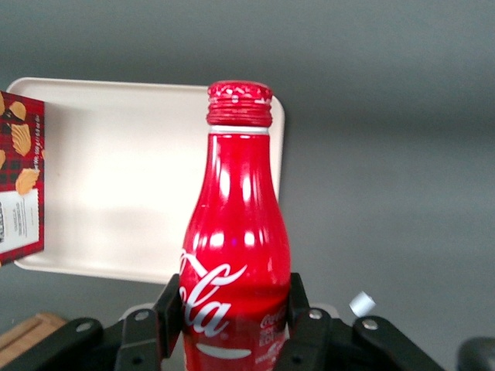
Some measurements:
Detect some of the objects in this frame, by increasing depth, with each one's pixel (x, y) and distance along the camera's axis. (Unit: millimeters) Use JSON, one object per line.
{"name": "red snack box", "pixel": [22, 119], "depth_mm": 377}
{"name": "small white object", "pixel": [362, 304], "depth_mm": 404}
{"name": "brown wooden block", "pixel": [29, 332], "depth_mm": 412}
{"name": "white tray", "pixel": [125, 163], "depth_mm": 413}

